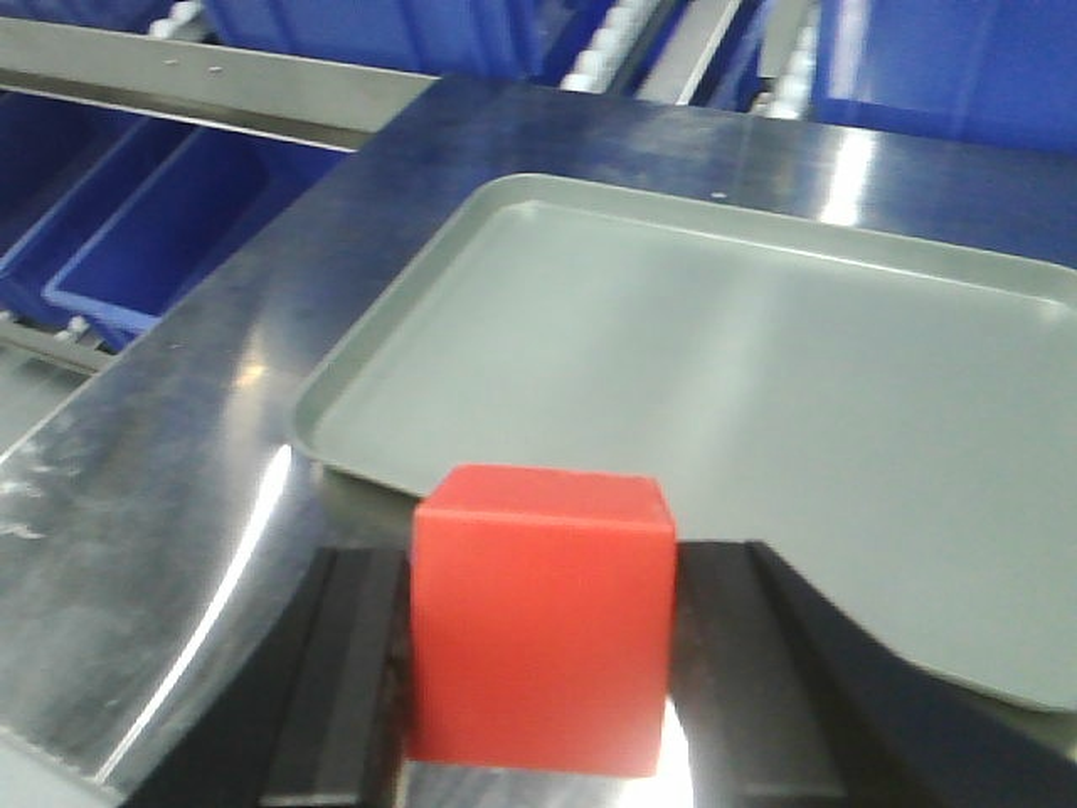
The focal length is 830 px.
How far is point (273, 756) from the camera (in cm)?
7.5
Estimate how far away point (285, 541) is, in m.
0.345
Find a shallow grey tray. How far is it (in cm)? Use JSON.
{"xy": [741, 372], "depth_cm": 38.5}
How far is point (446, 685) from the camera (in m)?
0.104
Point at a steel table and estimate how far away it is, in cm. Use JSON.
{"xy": [204, 457], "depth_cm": 38.3}
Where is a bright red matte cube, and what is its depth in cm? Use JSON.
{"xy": [542, 615], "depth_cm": 10.2}
